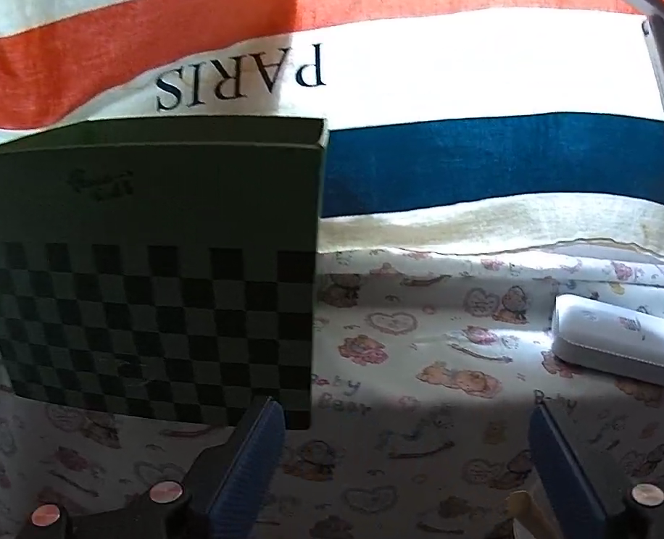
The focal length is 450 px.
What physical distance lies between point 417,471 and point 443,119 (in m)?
0.23

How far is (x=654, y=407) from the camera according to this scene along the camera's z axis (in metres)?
0.23

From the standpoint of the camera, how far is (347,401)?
23.0 cm

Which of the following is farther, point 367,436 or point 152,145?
point 367,436

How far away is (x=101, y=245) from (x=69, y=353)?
0.208 ft

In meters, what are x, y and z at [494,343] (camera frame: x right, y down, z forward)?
(0.110, 0.050, 0.287)

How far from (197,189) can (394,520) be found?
244 mm

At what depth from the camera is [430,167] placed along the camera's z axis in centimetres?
30.3

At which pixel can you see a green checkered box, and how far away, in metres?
(145, 276), 0.172 metres

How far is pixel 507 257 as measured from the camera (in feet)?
1.07

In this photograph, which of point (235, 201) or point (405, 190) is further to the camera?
point (405, 190)

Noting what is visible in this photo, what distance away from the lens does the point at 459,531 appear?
0.28m

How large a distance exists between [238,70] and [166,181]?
0.571ft

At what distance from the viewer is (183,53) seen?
260mm

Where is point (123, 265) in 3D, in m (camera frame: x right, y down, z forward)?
(-0.086, -0.002, 0.170)

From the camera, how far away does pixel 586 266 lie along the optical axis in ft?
1.09

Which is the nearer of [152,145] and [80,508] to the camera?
[152,145]

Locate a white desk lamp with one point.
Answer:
(631, 341)

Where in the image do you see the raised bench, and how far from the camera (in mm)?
(442, 385), 243 mm

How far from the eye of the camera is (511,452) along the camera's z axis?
9.57 inches
